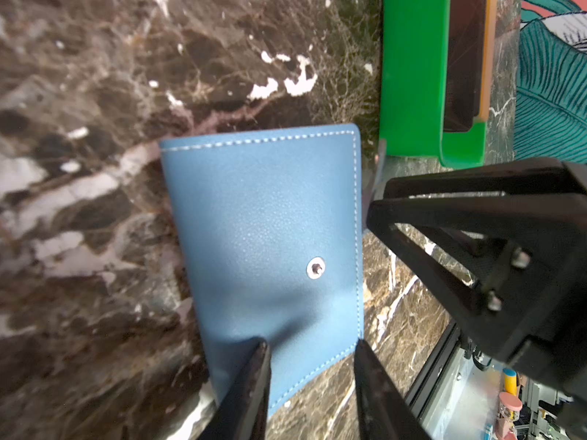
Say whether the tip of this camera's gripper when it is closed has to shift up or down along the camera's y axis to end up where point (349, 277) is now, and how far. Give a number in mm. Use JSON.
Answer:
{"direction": "up", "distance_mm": 23}

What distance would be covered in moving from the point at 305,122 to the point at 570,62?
64.0 centimetres

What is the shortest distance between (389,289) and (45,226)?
18.7cm

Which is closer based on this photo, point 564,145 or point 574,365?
point 574,365

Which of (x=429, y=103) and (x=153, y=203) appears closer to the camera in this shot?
(x=153, y=203)

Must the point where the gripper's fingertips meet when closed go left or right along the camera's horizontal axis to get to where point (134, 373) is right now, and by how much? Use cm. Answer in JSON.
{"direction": "left", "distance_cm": 5.5}

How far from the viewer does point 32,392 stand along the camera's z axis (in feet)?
0.225

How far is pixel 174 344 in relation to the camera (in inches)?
3.53

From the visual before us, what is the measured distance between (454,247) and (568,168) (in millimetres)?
60

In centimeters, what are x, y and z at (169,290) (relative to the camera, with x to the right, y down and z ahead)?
(-4.1, 2.2, 8.7)

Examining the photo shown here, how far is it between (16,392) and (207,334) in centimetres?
4.4

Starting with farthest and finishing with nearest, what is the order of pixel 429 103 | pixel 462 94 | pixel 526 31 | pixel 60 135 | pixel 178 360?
pixel 526 31 > pixel 462 94 > pixel 429 103 > pixel 178 360 > pixel 60 135

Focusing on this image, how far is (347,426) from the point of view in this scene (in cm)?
16.8

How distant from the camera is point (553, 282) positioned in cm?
7.7

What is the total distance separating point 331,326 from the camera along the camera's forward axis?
0.113m

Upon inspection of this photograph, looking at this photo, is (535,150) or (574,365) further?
(535,150)

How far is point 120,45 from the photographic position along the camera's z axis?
0.233ft

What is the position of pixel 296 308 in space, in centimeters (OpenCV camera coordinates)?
(0.2, 3.3, 10.0)

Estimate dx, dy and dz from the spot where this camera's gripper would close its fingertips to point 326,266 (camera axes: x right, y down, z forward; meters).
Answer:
(0.009, -0.030, 0.009)

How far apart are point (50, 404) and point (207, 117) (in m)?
0.088

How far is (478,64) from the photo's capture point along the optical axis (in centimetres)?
14.6

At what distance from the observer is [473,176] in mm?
119

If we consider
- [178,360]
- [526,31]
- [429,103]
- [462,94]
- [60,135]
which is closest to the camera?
[60,135]

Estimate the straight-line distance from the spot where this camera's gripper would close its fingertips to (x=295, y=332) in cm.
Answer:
1.0

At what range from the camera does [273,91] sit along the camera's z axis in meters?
0.103

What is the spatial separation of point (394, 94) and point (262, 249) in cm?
11.9

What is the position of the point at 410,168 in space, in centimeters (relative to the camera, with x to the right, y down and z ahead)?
(9.3, -3.8, 18.9)
